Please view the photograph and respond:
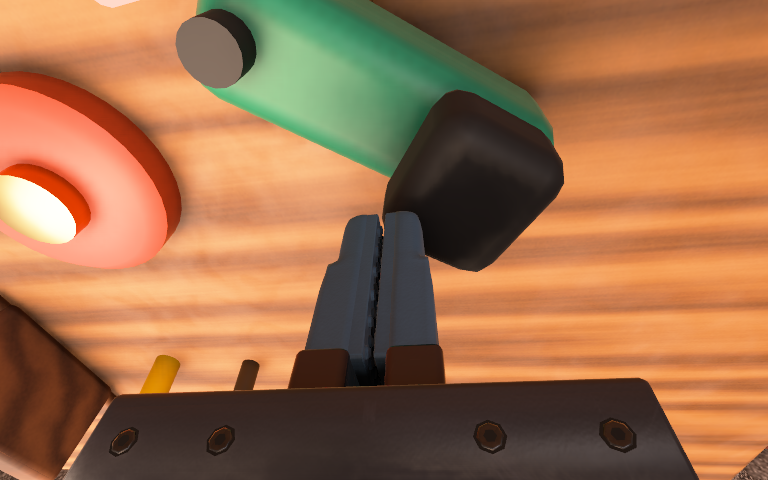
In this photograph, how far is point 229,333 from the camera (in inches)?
12.62

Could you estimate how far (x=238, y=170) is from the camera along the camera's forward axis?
219 mm

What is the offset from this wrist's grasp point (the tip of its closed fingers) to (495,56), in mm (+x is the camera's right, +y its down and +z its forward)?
(48, -88, 40)

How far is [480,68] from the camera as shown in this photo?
15.5 centimetres

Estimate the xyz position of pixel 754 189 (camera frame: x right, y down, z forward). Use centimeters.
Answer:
(19.7, -2.7, 20.3)

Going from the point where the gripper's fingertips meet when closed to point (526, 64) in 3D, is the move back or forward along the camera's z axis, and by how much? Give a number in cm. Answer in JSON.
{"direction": "forward", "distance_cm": 4.1}

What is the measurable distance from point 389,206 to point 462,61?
0.225 ft

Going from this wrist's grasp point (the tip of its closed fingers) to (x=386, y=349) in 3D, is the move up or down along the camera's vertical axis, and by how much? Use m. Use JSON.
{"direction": "down", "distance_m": 0.017}

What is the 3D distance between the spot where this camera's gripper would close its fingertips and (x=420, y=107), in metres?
0.053

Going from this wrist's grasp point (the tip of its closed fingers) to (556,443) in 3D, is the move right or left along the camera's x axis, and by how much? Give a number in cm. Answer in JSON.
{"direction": "right", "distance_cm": 2.3}

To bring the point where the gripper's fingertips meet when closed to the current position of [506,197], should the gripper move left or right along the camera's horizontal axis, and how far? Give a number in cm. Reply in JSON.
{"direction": "right", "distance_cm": 3.4}

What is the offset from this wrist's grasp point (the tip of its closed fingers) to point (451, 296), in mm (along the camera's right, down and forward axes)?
(46, 35, 141)

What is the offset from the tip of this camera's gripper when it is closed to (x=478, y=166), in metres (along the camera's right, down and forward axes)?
(0.024, -0.026, -0.024)

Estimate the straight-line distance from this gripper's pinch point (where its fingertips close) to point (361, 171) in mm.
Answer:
94

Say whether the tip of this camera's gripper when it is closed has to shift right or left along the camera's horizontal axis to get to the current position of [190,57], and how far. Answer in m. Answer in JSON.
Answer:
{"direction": "left", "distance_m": 0.061}

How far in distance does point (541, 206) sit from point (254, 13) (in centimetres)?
10.6

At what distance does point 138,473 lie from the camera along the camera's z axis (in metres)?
0.061

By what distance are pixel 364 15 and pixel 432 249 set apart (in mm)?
82

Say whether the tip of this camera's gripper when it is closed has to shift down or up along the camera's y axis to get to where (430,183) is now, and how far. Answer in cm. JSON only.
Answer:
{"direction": "up", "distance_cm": 2.3}

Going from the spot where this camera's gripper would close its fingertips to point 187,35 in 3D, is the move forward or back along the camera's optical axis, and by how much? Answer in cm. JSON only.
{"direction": "back", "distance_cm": 2.0}
